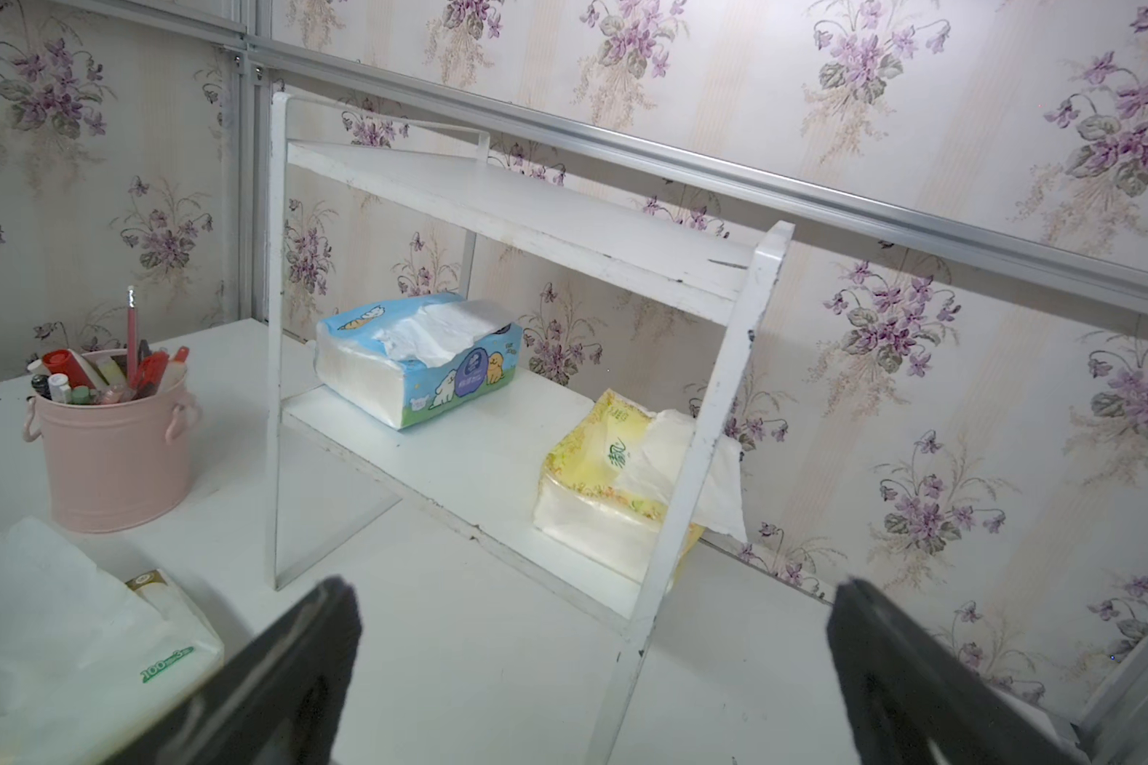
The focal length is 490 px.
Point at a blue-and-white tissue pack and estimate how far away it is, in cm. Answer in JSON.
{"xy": [412, 357], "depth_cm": 34.6}
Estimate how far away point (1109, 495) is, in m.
0.47
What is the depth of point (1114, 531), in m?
0.47
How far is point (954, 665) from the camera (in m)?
0.07
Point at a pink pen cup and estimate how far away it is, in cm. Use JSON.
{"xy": [116, 448], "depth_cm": 39.5}
